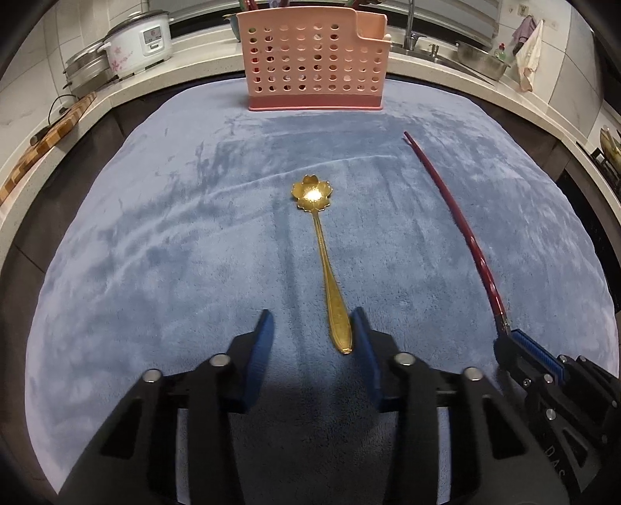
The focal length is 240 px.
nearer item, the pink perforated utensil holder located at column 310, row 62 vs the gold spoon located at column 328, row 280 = The gold spoon
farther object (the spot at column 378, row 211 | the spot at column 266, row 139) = The spot at column 266, row 139
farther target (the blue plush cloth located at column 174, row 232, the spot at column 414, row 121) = The spot at column 414, row 121
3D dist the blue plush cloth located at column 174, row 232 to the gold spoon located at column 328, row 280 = 4.4 inches
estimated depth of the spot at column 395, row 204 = 6.6 inches
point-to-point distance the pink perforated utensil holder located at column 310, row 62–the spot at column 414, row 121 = 5.8 inches
